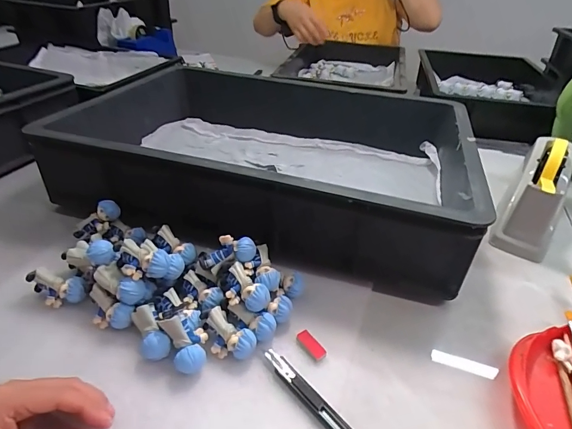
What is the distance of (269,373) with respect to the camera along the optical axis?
1.162 feet

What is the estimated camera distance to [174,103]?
77.1 cm

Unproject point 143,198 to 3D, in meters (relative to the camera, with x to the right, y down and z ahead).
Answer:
(-0.184, -0.021, 0.481)

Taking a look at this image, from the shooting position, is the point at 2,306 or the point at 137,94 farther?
the point at 137,94

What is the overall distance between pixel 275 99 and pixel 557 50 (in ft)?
2.812

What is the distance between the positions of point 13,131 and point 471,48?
1.173 metres

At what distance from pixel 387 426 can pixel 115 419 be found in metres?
0.233

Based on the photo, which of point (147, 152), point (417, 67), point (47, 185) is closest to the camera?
point (147, 152)

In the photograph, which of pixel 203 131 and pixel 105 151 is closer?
pixel 105 151

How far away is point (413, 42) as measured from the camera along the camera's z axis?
110.3 centimetres

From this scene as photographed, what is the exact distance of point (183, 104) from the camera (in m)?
0.784

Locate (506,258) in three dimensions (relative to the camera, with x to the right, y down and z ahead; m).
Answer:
(0.304, 0.061, 0.512)

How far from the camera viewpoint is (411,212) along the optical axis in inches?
15.26

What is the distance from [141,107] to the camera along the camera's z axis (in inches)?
27.54

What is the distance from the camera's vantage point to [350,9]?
1166mm

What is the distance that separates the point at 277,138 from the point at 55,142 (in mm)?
413

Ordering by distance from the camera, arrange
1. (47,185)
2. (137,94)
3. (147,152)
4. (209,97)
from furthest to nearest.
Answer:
(209,97), (137,94), (47,185), (147,152)

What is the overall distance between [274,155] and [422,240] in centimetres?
39.0

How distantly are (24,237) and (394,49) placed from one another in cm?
107.0

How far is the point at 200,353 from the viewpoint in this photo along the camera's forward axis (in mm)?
349

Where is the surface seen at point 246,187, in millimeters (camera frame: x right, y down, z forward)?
(-45, -32, 428)

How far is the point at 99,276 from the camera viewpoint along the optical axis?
1.279 feet

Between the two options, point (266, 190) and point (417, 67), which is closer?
point (266, 190)
